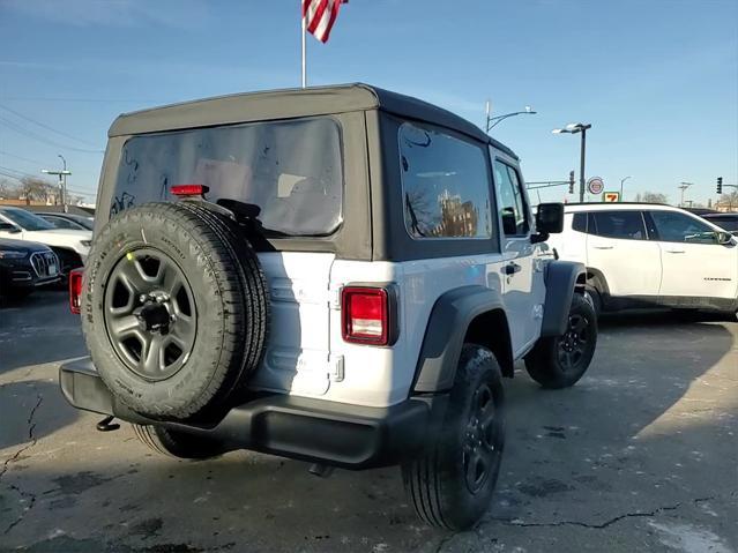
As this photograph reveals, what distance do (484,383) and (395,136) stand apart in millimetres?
1258

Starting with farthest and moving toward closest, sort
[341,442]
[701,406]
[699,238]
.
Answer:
1. [699,238]
2. [701,406]
3. [341,442]

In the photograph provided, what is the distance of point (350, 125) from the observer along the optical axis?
7.71 feet

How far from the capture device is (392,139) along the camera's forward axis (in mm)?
2377

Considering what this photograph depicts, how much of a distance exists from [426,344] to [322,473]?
709 millimetres

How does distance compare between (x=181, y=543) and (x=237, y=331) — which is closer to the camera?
(x=237, y=331)

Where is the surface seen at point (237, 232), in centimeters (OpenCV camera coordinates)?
(-54, -18, 235)

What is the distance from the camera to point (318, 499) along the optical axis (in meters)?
3.00

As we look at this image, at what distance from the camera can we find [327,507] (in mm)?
2916

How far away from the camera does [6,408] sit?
4.45m

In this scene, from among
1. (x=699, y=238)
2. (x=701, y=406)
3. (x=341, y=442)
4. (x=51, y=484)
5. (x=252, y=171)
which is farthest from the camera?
(x=699, y=238)

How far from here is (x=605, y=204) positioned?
7796 mm

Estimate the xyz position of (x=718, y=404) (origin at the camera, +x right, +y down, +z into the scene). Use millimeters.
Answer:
(2817, 1032, 4612)

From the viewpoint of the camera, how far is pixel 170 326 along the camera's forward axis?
230 centimetres

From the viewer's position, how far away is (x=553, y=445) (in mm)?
3759

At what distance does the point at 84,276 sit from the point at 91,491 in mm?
1331

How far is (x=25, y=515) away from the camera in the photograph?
283 centimetres

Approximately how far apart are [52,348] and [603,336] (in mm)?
6628

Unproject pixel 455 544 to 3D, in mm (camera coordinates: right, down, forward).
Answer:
(390, 1205, 2577)

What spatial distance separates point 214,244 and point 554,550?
1.98 meters

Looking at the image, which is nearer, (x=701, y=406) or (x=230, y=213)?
(x=230, y=213)

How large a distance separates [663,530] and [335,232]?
2089 millimetres

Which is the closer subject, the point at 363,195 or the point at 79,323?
the point at 363,195
